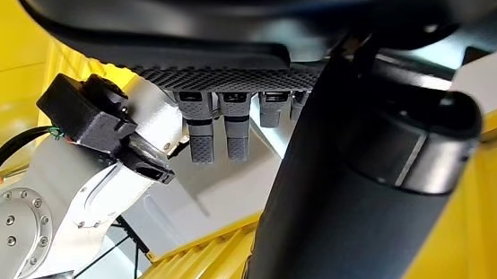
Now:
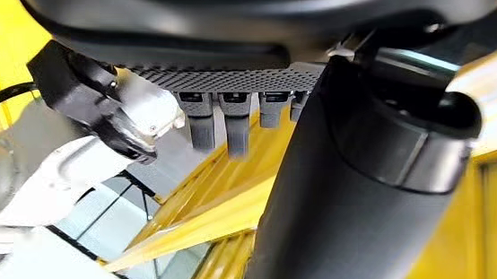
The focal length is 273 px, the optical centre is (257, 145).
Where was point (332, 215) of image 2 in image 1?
on the gripper
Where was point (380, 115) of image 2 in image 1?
on the gripper
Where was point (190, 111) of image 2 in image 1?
on the gripper
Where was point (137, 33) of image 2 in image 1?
on the gripper
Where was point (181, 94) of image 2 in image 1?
on the gripper
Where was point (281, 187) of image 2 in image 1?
on the gripper
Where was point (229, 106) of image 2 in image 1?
on the gripper
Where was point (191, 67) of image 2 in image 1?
on the gripper
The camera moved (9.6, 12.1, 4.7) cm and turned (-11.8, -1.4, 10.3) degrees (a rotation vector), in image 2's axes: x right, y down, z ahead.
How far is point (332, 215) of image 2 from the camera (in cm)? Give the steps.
Same point in image 1: it moves with the camera, so can't triangulate
Depth ~ 5.8 cm
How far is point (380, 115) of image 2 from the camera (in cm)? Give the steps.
Same point in image 1: it moves with the camera, so can't triangulate
Depth ~ 4.8 cm
